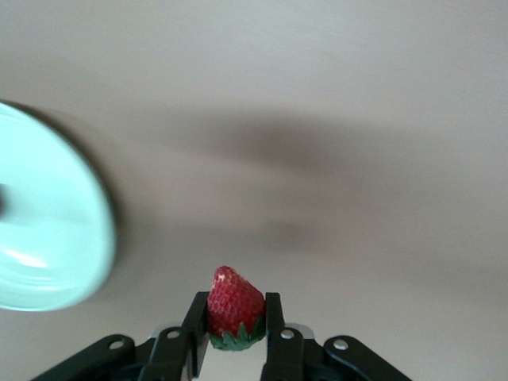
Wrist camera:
- the strawberry at [236, 304] z distance from camera: 138 millimeters
- required jaw opening for the strawberry at [236, 304]: 27 millimeters
- depth reading for the plate at [48, 238]: 284 millimeters
